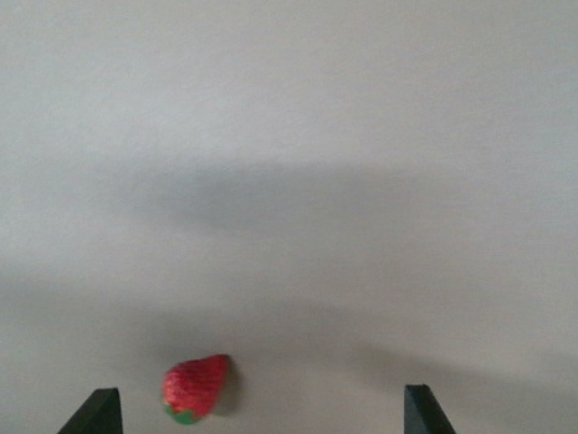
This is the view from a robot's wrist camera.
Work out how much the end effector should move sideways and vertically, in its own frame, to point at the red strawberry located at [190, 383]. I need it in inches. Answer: Left 1.6 inches, down 1.3 inches.
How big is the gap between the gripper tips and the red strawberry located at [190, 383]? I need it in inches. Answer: 3.6 inches.
